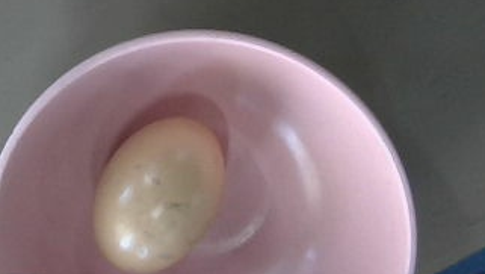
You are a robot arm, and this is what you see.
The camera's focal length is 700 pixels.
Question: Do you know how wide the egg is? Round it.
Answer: 4 cm

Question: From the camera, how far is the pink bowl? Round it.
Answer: 24 cm

